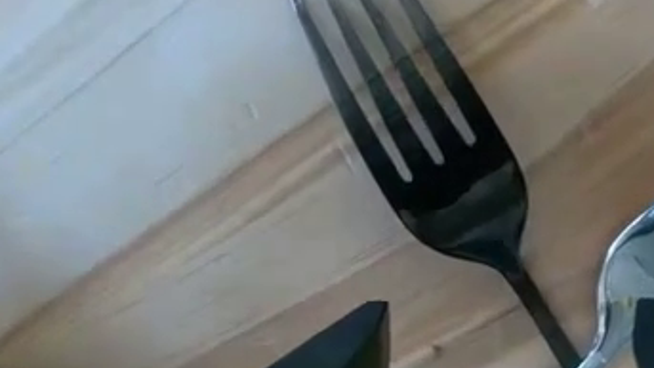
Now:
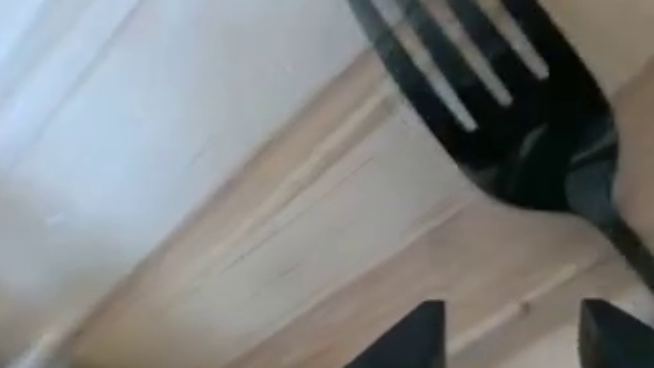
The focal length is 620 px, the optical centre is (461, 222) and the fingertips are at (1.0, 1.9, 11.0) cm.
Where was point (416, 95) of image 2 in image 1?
[366, 147]
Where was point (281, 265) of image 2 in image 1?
[224, 286]
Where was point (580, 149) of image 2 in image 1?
[497, 209]
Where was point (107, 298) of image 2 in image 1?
[51, 302]
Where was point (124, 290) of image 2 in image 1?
[71, 295]
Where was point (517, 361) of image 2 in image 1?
out of view
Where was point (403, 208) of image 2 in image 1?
[340, 246]
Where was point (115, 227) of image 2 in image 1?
[72, 234]
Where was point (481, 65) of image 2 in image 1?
[422, 130]
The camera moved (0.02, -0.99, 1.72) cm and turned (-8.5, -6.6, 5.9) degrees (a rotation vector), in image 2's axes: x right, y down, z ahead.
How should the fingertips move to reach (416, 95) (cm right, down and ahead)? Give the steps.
Match in image 1: (366, 147)
Lens distortion: small
Without the rotation = (366, 147) rotated by (8.5, 6.6, -5.9) degrees = (424, 60)
Shift in y = 60 - 95 = -35 px
Pixels from centre = 60 - 222 = -162 px
Depth = (focal length · move down - pixels from centre · move ahead) / shift = (620 · (-0.99) - (-162) · 1.72) / (-35) = (-613.8 - (-278.64)) / (-35) = -335.16 / (-35) = 9.6 cm
Right of the camera = (x - centre x) · depth / focal length = (416 - 461) · 9.6 / 620 = -0.7 cm
Down from the camera = (y - centre y) · depth / focal length = (95 - 222) · 9.6 / 620 = -2.0 cm
From the fingertips = (right, down, depth) - fingertips = (-0.7, -2.0, 9.6) - (1.0, 1.9, 11.0) = (-1.7, -3.9, -1.4) cm
Between the fingers? no
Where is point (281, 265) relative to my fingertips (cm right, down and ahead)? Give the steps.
Match in image 1: (224, 286)
Lens distortion: small
Without the rotation = (224, 286) rotated by (8.5, 6.6, -5.9) degrees = (307, 213)
Shift in y = 213 - 265 = -52 px
Pixels from centre = 213 - 222 = -9 px
Depth = (focal length · move down - pixels from centre · move ahead) / shift = (620 · (-0.99) - (-9) · 1.72) / (-52) = (-613.8 - (-15.48)) / (-52) = -598.32 / (-52) = 11.5 cm
Right of the camera = (x - centre x) · depth / focal length = (281 - 461) · 11.5 / 620 = -3.3 cm
Down from the camera = (y - centre y) · depth / focal length = (265 - 222) · 11.5 / 620 = 0.8 cm
From the fingertips = (right, down, depth) - fingertips = (-3.3, 0.8, 11.5) - (1.0, 1.9, 11.0) = (-4.3, -1.1, 0.5) cm
Between the fingers? maybe
